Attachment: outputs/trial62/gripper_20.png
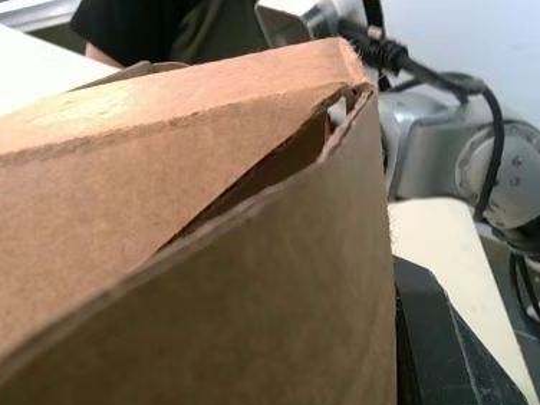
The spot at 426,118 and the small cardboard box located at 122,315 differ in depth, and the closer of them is the small cardboard box located at 122,315.
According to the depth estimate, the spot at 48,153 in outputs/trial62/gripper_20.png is 6.4 centimetres from the camera.
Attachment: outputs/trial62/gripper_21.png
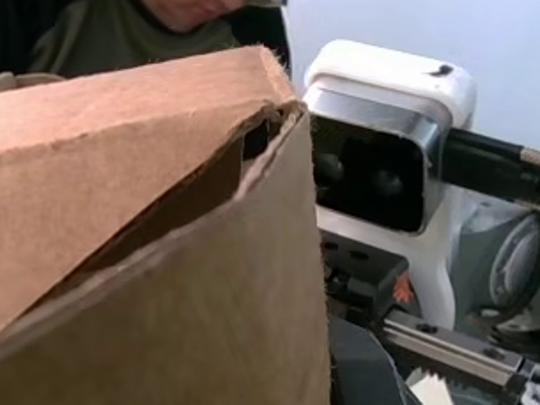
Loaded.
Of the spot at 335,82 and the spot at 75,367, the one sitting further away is the spot at 335,82.
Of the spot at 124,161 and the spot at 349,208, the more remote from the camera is the spot at 349,208.
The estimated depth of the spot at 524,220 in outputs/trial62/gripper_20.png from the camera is 32.4 centimetres.
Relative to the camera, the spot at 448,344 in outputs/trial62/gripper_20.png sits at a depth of 6.6 centimetres.
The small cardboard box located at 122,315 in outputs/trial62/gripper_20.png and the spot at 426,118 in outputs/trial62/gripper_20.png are 25.5 centimetres apart.
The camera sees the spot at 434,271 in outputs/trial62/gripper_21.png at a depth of 21.5 centimetres.
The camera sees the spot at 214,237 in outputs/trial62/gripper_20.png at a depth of 5.1 centimetres.
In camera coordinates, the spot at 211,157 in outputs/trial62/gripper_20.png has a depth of 6.1 centimetres.
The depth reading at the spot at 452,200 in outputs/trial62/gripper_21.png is 20.4 centimetres.
